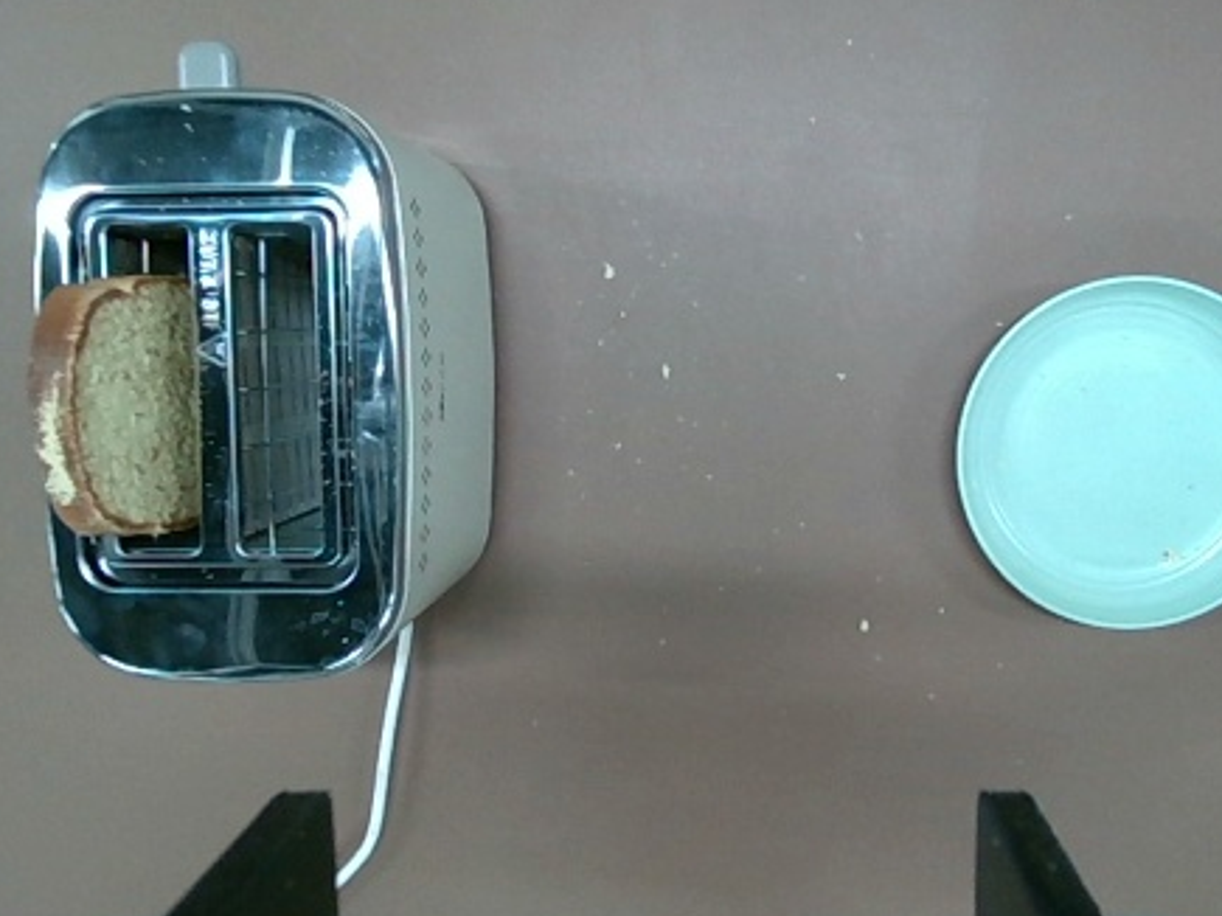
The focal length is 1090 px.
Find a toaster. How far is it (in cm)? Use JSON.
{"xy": [330, 248], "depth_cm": 44.4}
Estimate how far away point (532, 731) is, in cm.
64.7
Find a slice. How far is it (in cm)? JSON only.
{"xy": [116, 406], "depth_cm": 42.7}
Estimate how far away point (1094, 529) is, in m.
0.625
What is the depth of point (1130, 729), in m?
0.641
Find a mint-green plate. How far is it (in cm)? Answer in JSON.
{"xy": [1133, 434], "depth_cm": 62.2}
